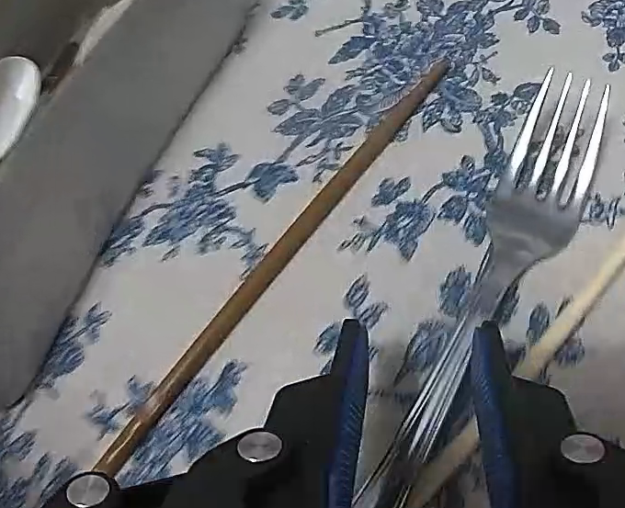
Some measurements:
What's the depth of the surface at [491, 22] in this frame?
About 7.9 inches
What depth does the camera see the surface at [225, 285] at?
About 6.9 inches
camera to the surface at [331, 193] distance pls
About 7.0 inches
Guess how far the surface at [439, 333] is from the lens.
About 5.8 inches
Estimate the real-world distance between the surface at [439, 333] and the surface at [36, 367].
About 5.3 inches
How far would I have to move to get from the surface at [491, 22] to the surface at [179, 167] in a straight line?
About 5.2 inches
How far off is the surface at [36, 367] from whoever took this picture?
About 7.0 inches
